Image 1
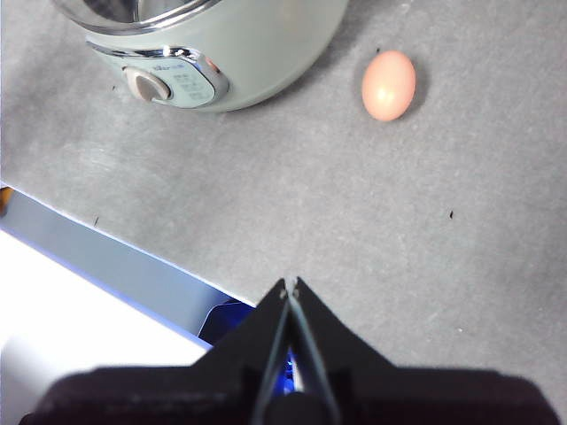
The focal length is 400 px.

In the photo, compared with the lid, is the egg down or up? Down.
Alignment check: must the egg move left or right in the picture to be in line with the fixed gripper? Left.
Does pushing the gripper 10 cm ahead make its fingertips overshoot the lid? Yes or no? No.
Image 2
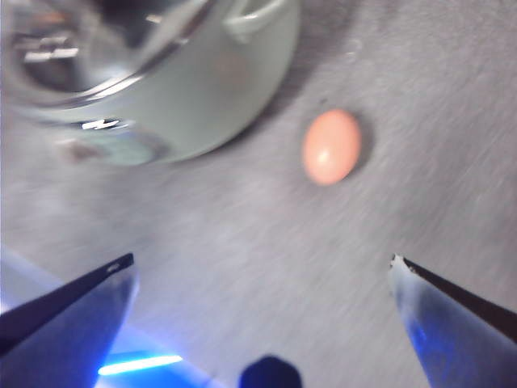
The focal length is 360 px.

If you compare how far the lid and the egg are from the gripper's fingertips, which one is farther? The lid.
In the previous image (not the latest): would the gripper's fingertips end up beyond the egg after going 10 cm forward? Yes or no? No.
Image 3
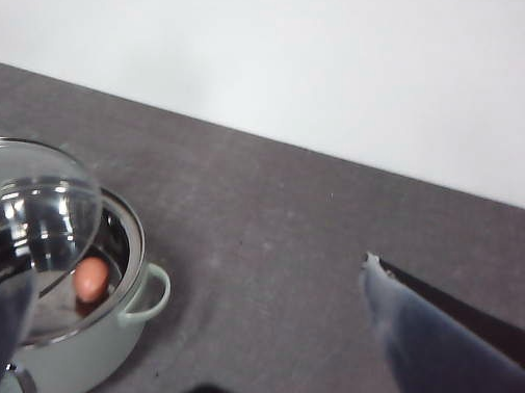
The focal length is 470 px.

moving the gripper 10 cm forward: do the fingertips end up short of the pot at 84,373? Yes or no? Yes.
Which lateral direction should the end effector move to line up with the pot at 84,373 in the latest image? Left.
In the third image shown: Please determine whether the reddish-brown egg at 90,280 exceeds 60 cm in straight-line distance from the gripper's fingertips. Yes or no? No.
